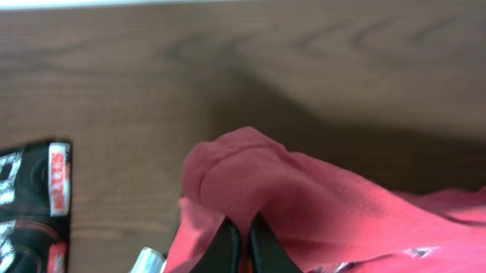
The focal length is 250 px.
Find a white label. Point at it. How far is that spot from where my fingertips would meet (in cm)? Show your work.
Where the fingertips would meet: pixel (242, 224), depth ~ 9.5 cm
White label: pixel (59, 184), depth ~ 29.1 cm
Ahead = object depth - fingertip depth = 29.1 - 9.5 = 19.6 cm
Right of the fingertips ~ -22.1 cm
Down from the fingertips ~ 2.3 cm
Straight-line distance = sqrt(ahead**2 + right**2 + down**2) = sqrt(19.6**2 + (-22.1)**2 + 2.3**2) = 29.6 cm
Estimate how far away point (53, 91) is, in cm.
34.6
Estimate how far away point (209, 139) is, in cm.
33.8
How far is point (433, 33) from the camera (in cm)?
40.6
